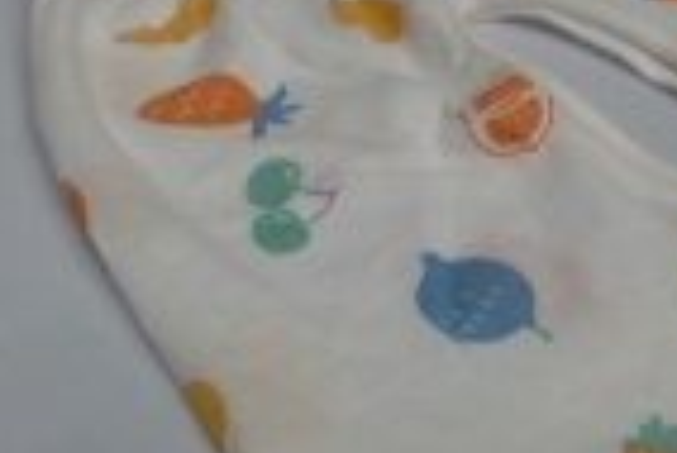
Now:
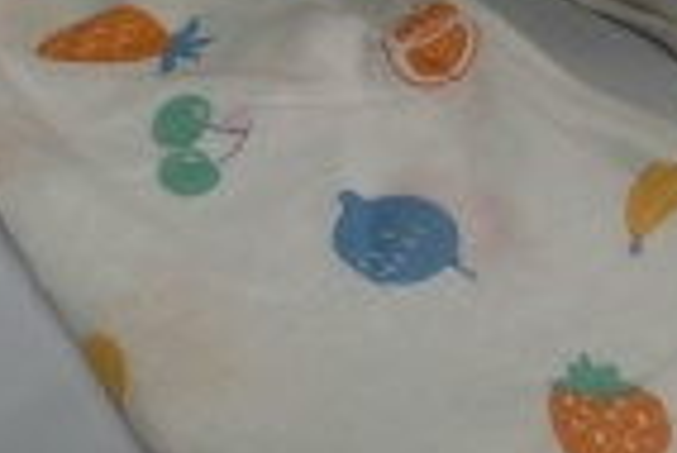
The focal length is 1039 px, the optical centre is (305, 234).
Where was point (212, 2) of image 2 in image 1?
[300, 71]
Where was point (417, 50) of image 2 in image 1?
[494, 121]
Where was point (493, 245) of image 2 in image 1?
[567, 308]
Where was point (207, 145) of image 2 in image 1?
[297, 206]
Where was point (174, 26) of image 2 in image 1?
[264, 92]
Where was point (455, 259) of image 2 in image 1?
[531, 320]
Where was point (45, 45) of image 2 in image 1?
[145, 108]
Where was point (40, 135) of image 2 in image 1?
[143, 193]
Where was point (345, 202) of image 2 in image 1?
[427, 263]
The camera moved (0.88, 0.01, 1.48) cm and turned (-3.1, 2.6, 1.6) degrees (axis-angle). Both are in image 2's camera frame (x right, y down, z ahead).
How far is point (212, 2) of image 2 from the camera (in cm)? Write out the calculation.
Match in image 1: (300, 71)
Lens distortion: small
Without the rotation = (300, 71) rotated by (3.1, -2.6, -1.6) degrees = (247, 13)
Disparity in x = 247 - 212 = 35 px
Pixels from centre = 247 - 305 = -58 px
Depth = (focal length * move right - pixels from centre * move ahead) / disparity = (1039 * 0.88 - (-58) * 1.48) / 35 = (914.32 - (-85.84)) / 35 = 1000.16 / 35 = 28.6 cm
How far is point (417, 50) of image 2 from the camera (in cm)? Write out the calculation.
Match in image 1: (494, 121)
Lens distortion: small
Without the rotation = (494, 121) rotated by (3.1, -2.6, -1.6) degrees = (443, 60)
Disparity in x = 443 - 417 = 26 px
Pixels from centre = 443 - 305 = 138 px
Depth = (focal length * move right - pixels from centre * move ahead) / disparity = (1039 * 0.88 - 138 * 1.48) / 26 = (914.32 - 204.24) / 26 = 710.08 / 26 = 27.3 cm
